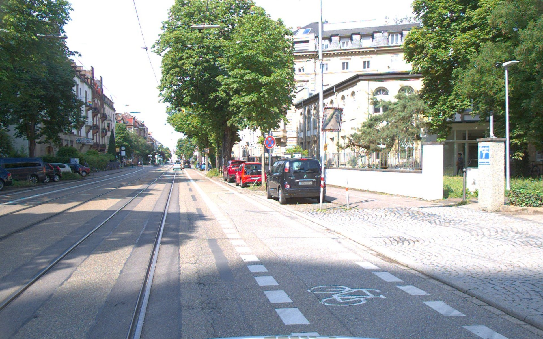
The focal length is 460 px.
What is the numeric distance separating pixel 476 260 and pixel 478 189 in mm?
6230

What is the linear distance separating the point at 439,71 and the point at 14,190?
25452 mm

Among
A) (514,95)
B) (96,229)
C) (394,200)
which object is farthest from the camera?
(514,95)

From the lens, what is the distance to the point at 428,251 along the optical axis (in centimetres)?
855

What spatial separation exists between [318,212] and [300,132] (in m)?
42.2

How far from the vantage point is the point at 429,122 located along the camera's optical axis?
2913 centimetres

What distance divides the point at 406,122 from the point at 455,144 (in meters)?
6.53

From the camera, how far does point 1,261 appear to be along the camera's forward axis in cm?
713

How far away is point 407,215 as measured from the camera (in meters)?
13.0

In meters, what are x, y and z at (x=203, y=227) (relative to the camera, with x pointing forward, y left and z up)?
(11.08, 1.75, -1.40)

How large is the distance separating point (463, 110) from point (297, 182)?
1941cm

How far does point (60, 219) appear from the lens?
12368 millimetres

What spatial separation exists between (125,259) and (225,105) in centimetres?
3503

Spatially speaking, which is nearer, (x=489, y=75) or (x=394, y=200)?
(x=394, y=200)

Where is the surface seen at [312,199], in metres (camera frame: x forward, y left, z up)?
(17.38, -1.38, -1.19)

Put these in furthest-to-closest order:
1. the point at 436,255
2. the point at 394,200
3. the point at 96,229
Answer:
the point at 394,200
the point at 96,229
the point at 436,255

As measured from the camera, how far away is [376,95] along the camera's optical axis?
123 feet

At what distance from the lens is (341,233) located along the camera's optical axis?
35.0 ft

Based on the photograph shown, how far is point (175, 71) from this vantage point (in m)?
39.1

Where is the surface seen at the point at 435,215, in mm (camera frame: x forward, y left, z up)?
(12894, -4512, -1309)

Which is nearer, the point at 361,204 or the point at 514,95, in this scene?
the point at 361,204

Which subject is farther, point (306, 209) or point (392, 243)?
point (306, 209)

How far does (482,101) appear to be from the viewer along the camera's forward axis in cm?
2205
